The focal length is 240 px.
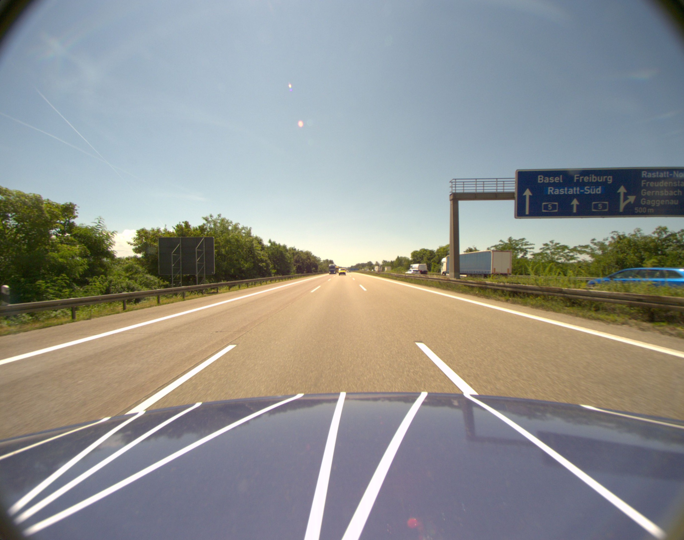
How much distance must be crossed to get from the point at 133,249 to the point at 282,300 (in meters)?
19.4

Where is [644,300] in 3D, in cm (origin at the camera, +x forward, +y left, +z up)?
(652, -816, -76)

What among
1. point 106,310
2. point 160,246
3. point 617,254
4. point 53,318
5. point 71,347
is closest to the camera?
point 71,347

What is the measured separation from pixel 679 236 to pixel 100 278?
49013 mm

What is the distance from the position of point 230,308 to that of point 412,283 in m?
16.8

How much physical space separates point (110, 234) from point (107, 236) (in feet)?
1.93

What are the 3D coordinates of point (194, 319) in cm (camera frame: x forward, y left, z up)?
(851, 527, -168)

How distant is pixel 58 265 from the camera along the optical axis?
11694mm

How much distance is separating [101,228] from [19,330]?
34.1ft

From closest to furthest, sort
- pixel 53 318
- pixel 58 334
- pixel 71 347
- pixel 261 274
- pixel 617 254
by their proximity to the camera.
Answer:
pixel 71 347, pixel 58 334, pixel 53 318, pixel 617 254, pixel 261 274

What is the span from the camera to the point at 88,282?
14.5 m

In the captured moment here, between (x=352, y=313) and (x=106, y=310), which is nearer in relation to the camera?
(x=352, y=313)

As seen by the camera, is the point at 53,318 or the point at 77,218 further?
the point at 77,218

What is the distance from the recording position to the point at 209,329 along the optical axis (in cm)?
700

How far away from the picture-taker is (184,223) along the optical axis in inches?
1014

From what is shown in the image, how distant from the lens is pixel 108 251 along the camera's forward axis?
15.6 m

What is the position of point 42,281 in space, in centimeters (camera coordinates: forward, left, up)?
(1177, 1473, -41)

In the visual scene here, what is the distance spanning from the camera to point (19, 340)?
21.2 ft

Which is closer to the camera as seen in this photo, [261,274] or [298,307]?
[298,307]

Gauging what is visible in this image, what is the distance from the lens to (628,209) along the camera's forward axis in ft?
56.3

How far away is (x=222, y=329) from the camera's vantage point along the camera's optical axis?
704 cm

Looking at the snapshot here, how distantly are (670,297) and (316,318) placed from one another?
9.39 m

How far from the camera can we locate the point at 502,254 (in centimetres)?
2910
